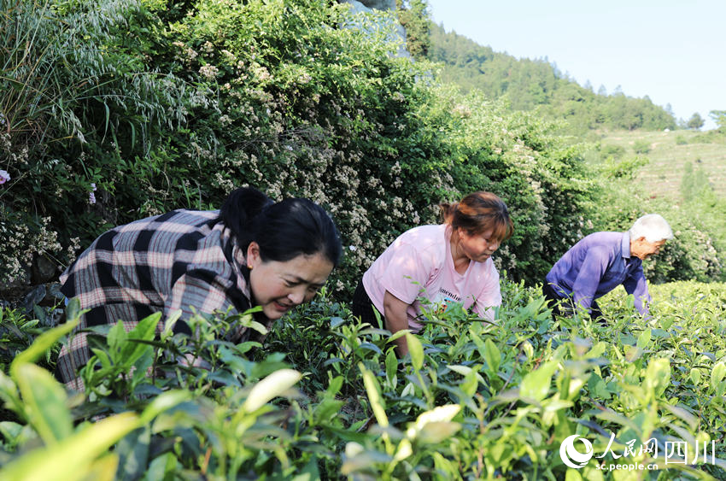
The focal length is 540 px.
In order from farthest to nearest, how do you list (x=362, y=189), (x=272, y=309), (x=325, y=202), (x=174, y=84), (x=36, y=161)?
(x=362, y=189) → (x=325, y=202) → (x=174, y=84) → (x=36, y=161) → (x=272, y=309)

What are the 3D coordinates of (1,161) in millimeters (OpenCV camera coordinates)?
(-2263, -492, 3389)

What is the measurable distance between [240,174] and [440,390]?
4112mm

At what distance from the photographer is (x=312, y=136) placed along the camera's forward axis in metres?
5.90

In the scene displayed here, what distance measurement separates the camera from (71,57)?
3799 mm

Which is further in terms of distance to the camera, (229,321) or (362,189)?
(362,189)

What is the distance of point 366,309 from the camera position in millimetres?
3154

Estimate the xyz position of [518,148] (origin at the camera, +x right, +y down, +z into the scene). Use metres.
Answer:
(3.20, -1.89, 11.10)

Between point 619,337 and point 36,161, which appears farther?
point 36,161

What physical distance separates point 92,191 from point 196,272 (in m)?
2.59

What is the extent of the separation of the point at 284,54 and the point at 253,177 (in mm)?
1598

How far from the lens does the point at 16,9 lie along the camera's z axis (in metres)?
3.56

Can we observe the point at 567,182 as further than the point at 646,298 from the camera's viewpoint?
Yes

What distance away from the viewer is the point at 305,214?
185 centimetres

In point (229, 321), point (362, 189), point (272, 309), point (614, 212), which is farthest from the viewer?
point (614, 212)

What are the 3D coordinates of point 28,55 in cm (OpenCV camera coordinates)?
(-219, -121, 354)

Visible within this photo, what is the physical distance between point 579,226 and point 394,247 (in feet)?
34.7

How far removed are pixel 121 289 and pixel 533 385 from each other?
5.34 ft

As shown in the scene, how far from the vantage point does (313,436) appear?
987 millimetres

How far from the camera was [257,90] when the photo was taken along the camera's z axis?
17.0 ft

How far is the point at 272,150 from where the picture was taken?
5.21 metres

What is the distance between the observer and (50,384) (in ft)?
1.83

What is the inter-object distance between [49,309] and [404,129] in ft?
19.0
